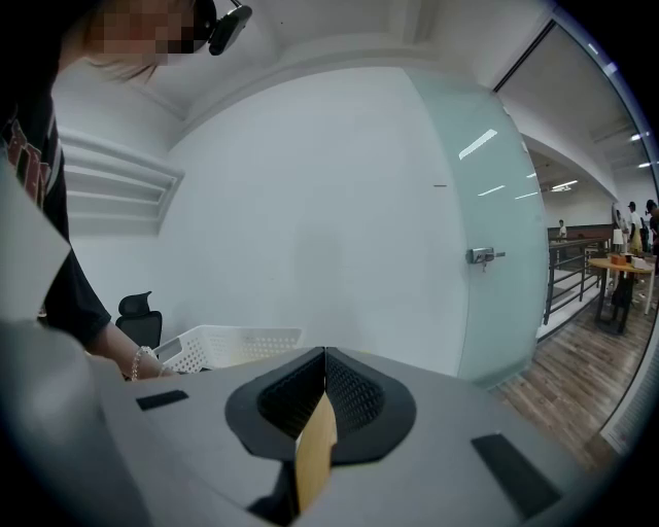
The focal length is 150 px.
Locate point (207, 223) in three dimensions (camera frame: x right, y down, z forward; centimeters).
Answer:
(-82.8, -30.1, 88.3)

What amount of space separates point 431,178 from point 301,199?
727mm

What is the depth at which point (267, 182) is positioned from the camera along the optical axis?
80.9cm

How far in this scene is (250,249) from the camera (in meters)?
0.869

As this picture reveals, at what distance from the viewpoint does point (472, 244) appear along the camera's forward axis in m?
0.675

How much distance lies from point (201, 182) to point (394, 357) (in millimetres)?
1768

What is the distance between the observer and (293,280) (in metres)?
0.860

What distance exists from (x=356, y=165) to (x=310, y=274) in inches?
25.45

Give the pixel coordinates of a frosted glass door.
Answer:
(508, 259)

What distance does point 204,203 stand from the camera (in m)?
0.869

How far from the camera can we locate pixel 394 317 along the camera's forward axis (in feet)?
2.637

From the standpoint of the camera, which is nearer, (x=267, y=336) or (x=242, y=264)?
(x=267, y=336)

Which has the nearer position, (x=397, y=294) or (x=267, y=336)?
(x=267, y=336)

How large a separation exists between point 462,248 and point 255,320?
1.307 m

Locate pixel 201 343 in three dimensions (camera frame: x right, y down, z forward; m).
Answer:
(-0.378, 0.224, 0.357)

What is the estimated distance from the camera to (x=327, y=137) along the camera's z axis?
0.734 meters

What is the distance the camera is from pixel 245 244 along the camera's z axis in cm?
86.9

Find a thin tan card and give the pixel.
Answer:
(315,453)
